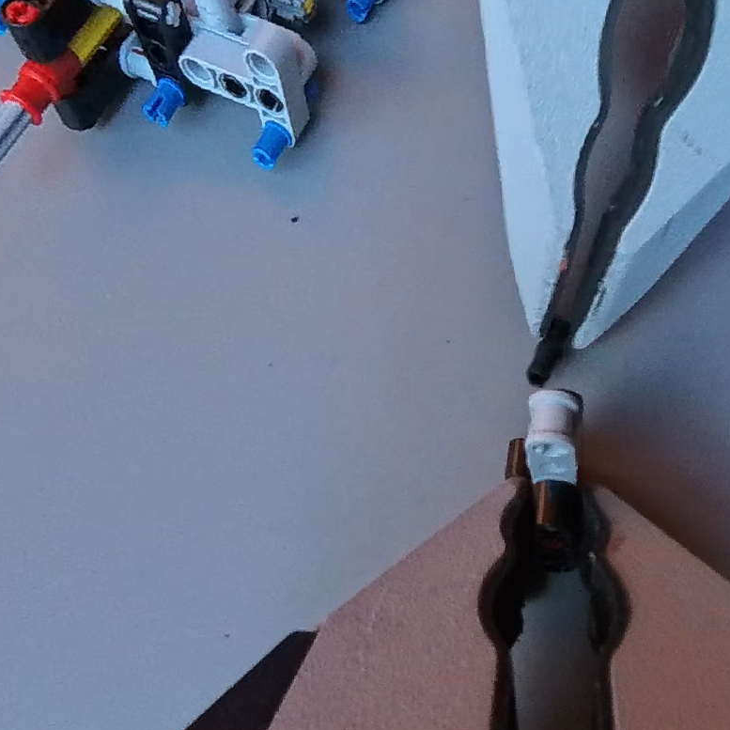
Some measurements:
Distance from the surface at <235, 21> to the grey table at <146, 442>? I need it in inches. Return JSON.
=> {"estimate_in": 3.5}
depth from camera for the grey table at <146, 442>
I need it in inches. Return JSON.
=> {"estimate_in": 6.6}
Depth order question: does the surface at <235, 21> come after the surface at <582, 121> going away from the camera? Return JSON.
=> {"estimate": true}
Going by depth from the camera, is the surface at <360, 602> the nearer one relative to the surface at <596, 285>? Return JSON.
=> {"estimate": true}
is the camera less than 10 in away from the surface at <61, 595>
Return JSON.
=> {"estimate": true}
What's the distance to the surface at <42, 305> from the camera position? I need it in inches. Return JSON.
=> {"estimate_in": 7.3}
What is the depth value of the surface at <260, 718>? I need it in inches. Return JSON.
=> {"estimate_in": 3.2}
